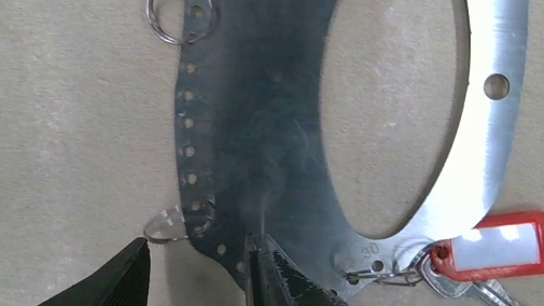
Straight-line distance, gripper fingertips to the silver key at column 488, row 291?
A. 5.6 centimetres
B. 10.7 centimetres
B.
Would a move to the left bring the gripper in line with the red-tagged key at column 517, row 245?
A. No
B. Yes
A.
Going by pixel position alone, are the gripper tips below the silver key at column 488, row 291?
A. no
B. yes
A.
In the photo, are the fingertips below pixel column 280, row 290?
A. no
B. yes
A.
